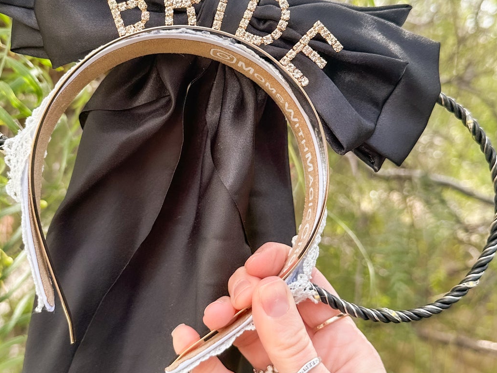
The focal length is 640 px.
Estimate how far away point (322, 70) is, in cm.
27.7
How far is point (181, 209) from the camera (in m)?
0.316
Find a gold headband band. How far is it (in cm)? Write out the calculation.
Position in the image: (225, 57)
Edge pixels: (24, 225), (304, 96)
Size in the image = sqrt((304 - 24)^2 + (225 - 96)^2) = 308 px
Actual size: about 13.0 cm
Depth = focal length * actual size / size in the image = 640 * 13.0 / 308 = 27.0 cm
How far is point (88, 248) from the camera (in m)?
0.314
